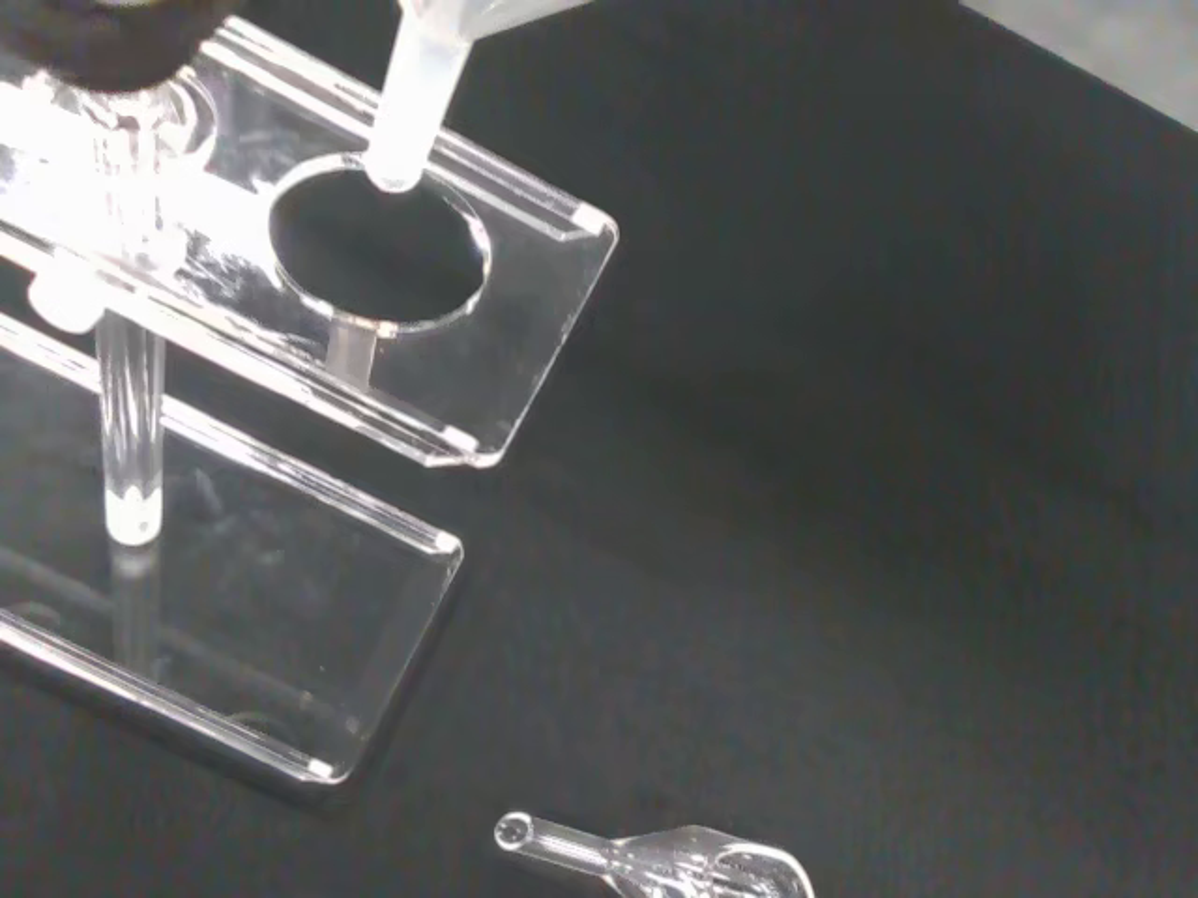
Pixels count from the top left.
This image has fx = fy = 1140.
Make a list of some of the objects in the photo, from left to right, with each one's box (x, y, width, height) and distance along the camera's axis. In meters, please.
1. clear acrylic rack: [0, 19, 618, 767]; 0.372 m
2. clear glass funnel: [494, 812, 320, 86]; 0.365 m

